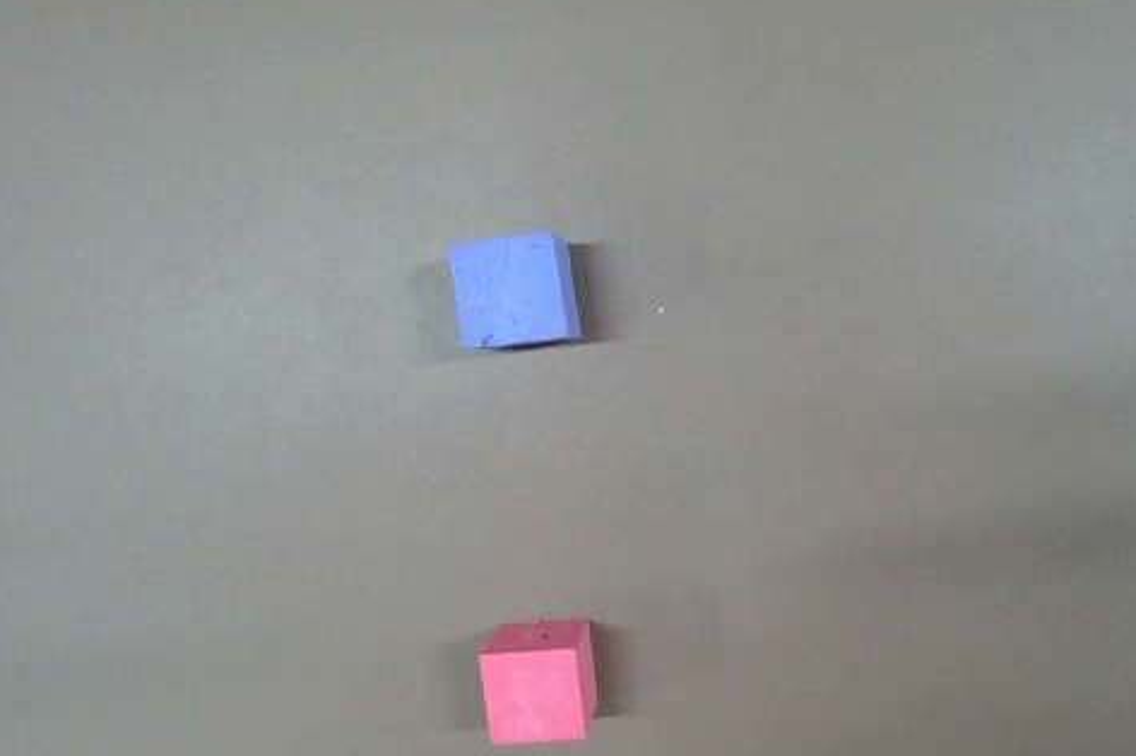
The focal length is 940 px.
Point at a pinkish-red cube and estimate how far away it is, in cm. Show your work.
Pixel: (537, 684)
Opposite edges: (533, 621), (545, 743)
Apparent span = √((545 - 533)² + (743 - 621)²) = 123 px
Physical span ≈ 7.9 cm
Distance from the camera = focal length · physical span / apparent span = 940 · 7.9 / 123 = 60.4 cm
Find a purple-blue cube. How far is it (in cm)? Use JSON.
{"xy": [513, 292], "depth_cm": 52.8}
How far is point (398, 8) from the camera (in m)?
0.555
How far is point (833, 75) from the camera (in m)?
0.558
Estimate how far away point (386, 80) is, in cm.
56.3
